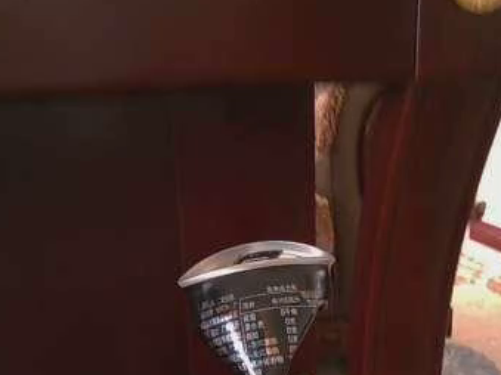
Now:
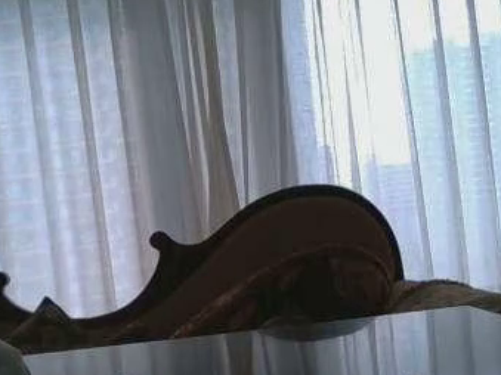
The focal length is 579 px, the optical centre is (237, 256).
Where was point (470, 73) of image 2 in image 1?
out of view
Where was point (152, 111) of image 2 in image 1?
out of view
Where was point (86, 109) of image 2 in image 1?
out of view
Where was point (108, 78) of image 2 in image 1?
out of view
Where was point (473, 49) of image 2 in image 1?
out of view
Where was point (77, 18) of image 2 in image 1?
out of view
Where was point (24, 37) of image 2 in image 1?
out of view
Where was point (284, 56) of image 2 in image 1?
out of view
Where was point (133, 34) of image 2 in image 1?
out of view
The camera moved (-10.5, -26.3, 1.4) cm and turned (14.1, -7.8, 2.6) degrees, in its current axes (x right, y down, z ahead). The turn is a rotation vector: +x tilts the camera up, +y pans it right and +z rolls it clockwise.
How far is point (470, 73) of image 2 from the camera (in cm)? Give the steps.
Match in image 1: out of view, so can't triangulate
Estimated depth ≈ 259.1 cm
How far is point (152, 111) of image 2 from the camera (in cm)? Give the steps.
Match in image 1: out of view, so can't triangulate
Estimated depth ≈ 251.6 cm
